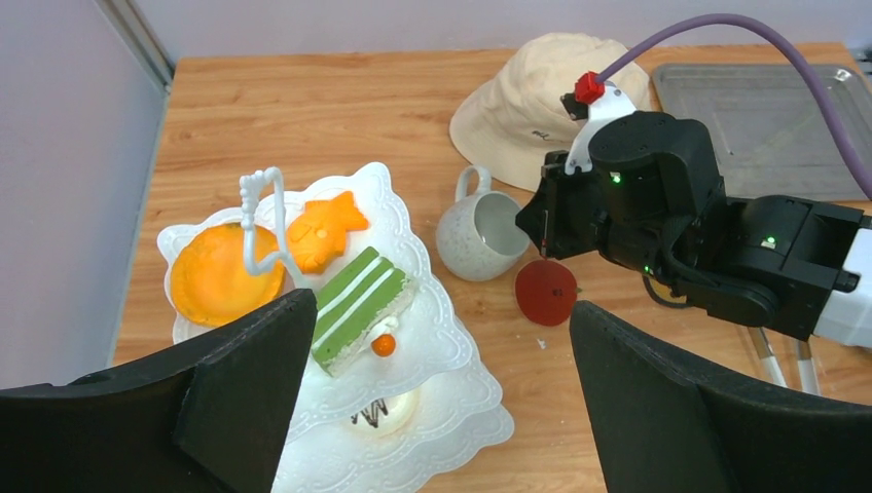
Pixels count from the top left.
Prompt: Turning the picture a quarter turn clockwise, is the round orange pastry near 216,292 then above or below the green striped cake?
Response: Above

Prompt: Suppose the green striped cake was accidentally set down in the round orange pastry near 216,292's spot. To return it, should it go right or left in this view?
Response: Right

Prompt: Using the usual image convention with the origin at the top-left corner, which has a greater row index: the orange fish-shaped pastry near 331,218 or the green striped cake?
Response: The green striped cake

